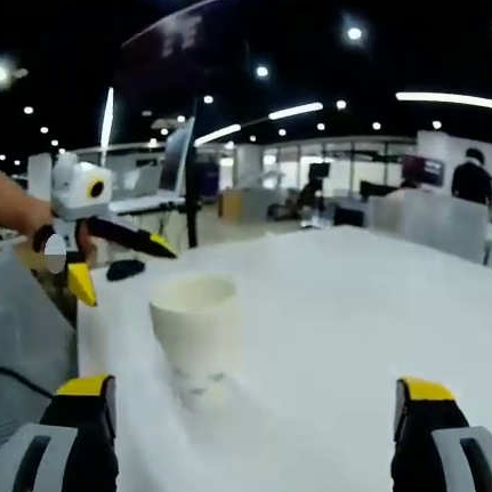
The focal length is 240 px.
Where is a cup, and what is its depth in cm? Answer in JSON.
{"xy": [196, 335], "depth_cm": 15.7}
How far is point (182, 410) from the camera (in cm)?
19.6
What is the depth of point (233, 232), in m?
4.58
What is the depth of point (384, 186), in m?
4.51
